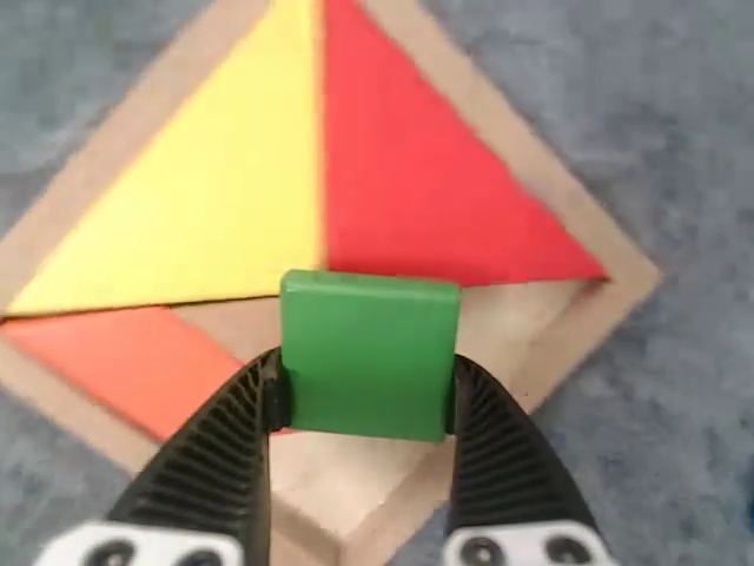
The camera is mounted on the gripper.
1. Width of the green square please.
35 mm
2. In this picture, how far from the camera is the red triangle near 422,203?
122 mm
3. How far does the camera sit from the green square?
108 mm
